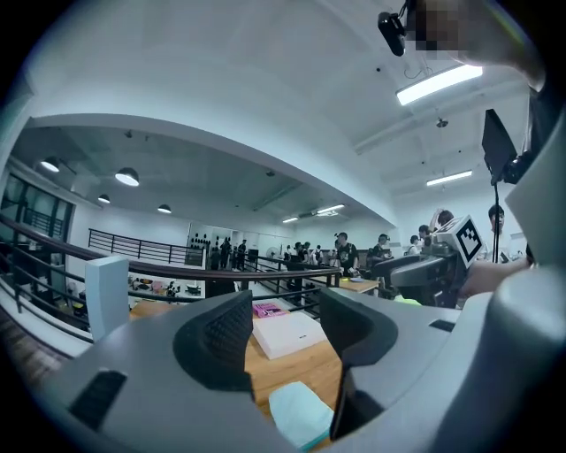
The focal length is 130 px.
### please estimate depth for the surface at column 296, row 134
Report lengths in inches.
62.0 in.

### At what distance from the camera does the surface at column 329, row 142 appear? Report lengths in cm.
201.5 cm.

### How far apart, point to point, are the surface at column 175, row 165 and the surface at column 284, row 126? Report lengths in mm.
3835 mm.

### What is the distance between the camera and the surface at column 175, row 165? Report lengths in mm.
3253 mm.

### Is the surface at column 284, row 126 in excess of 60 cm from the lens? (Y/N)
Y.

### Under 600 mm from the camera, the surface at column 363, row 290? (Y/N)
N.

